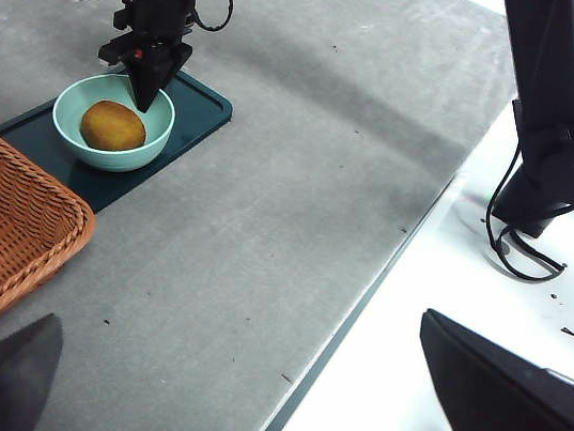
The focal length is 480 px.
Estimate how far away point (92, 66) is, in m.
0.64
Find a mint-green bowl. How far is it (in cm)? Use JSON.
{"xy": [110, 87], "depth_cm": 54.5}
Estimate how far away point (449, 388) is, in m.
0.11
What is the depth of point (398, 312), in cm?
46.1
